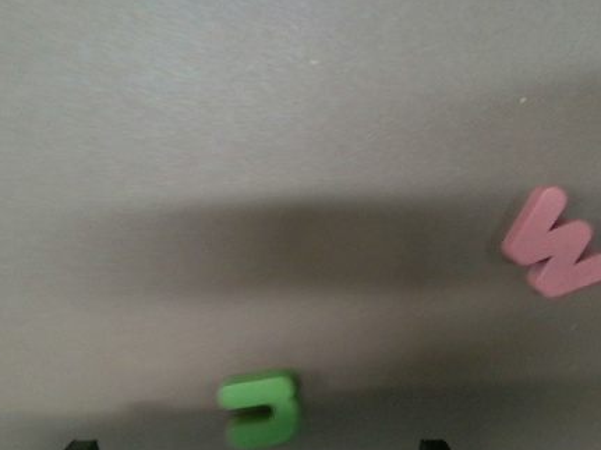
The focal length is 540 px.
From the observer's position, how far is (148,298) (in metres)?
0.171

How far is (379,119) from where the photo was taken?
0.544ft

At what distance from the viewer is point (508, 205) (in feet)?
0.562

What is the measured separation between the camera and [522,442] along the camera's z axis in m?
0.184

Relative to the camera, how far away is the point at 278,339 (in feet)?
0.574

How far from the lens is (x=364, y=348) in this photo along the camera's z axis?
0.580 ft

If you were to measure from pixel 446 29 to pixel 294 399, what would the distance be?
0.124m

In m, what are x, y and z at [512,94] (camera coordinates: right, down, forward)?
(0.064, -0.040, 0.166)

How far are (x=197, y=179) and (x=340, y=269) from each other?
5.3 cm

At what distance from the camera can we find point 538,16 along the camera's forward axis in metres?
0.163

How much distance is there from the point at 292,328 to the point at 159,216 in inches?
2.17

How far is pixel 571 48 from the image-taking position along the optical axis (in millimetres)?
165

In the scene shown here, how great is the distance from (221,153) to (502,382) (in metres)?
0.120

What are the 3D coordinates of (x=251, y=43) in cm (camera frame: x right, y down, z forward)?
(-1.4, -5.3, 16.1)

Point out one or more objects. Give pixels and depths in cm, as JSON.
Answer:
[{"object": "green arch letter", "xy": [260, 410], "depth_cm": 17.9}]
